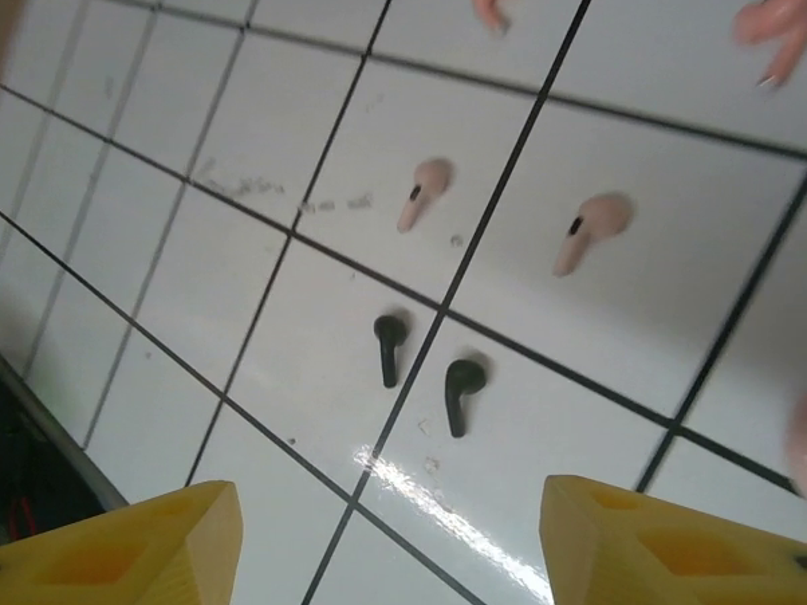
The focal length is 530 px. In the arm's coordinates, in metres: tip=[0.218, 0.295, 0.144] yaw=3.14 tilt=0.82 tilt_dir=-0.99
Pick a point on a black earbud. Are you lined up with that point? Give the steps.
Black earbud: pixel (392, 332)
Spot straight below the gripper: (561, 451)
Gap right in the picture ≈ -0.069 m
Gap up in the picture ≈ 0.052 m
Picture right, in the arm's axes = (cos(yaw), sin(yaw)) = (cos(3.14), sin(3.14)) = (-1.000, 0.002)
Picture up, in the arm's axes = (-sin(yaw), cos(yaw)) = (-0.002, -1.000)
Move = gap right × picture right + gap up × picture up = -0.069 × (-1.000, 0.002) + 0.052 × (-0.002, -1.000) = (0.069, -0.052) m
New position = tip + move = (0.218, 0.295) + (0.069, -0.052) = (0.287, 0.243) m
Distance to move = √(0.069² + (-0.052)²) = 0.086 m
Lined up (within 0.02 m)? 0.086 ≥ 0.02, so no
